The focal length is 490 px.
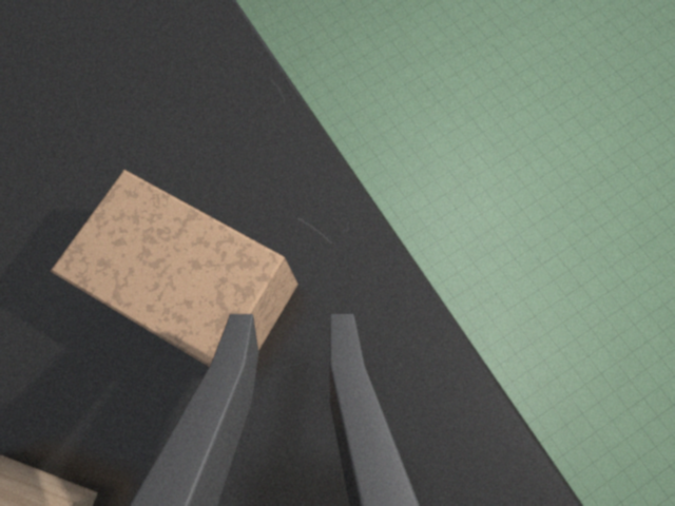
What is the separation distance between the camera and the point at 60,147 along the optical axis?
22.0 cm

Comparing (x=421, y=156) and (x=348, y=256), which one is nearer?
(x=348, y=256)

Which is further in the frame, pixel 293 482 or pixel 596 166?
pixel 596 166

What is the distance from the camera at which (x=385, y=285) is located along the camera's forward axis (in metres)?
0.200

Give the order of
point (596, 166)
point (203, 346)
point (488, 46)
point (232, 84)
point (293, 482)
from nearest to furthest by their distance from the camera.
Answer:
point (203, 346) → point (293, 482) → point (232, 84) → point (596, 166) → point (488, 46)

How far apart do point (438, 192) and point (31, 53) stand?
766mm

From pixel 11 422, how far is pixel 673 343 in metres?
0.961

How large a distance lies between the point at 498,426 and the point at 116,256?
150 mm

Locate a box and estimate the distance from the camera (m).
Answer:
(174,268), 0.158 m

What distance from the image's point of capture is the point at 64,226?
0.690 ft

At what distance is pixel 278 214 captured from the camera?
209 mm

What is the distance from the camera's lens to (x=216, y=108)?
0.224m

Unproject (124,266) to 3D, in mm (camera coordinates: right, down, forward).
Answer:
(-69, 4, 159)

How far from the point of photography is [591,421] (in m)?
0.807

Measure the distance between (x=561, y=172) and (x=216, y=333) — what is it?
920 millimetres

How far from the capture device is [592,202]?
2.981 feet

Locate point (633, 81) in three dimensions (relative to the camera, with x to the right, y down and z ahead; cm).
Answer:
(59.2, -34.3, 97.5)

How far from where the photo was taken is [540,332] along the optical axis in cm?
84.7
